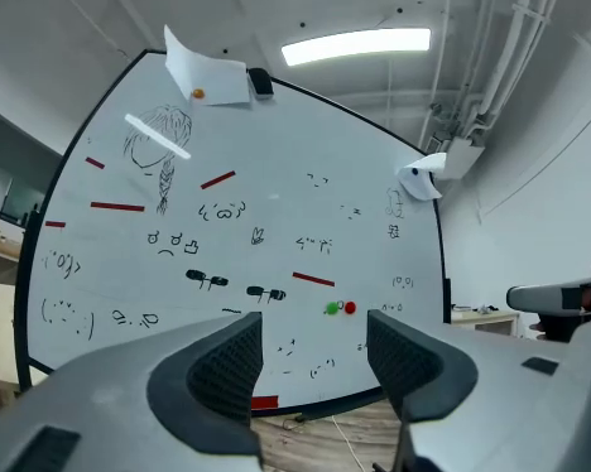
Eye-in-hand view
1. camera to the spot at (x=322, y=331) distance pls
[centimeters] Roughly is fine.
40
2. How far does the spot at (x=328, y=61) lie from the point of view of this shot in centimeters? Roughly is fine.
169
3. Estimate the depth separation of the spot at (x=426, y=97) relative to the spot at (x=398, y=216). [centimeters] Roughly is fine.
121
4. What is the distance between the camera and the spot at (x=476, y=318) in centimeters? Roughly is fine.
118
5. Estimate the distance from the camera to the spot at (x=167, y=169). [centimeters] Roughly is fine.
36
